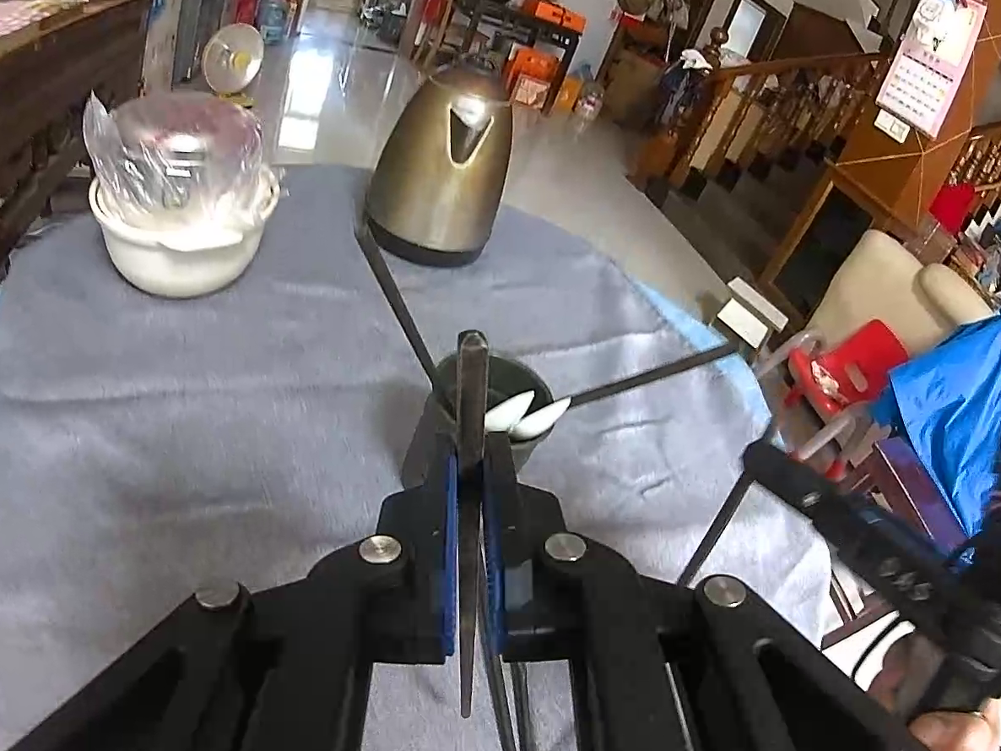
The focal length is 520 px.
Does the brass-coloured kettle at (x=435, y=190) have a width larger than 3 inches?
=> Yes.
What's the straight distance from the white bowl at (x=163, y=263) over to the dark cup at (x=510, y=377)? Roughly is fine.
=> In the real scene, the white bowl at (x=163, y=263) and the dark cup at (x=510, y=377) are separated by 11 inches, point to point.
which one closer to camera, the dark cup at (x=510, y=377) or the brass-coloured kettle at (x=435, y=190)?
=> When the dark cup at (x=510, y=377) and the brass-coloured kettle at (x=435, y=190) are compared by distance to the camera, the closer is the dark cup.
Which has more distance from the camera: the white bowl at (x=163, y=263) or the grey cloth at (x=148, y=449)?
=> Comparing the grey cloth at (x=148, y=449) with the white bowl at (x=163, y=263), the object at greater depth is the white bowl.
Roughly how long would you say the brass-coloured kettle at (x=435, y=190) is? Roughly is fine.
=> Tip to tip, the brass-coloured kettle at (x=435, y=190) measures about 9 inches.
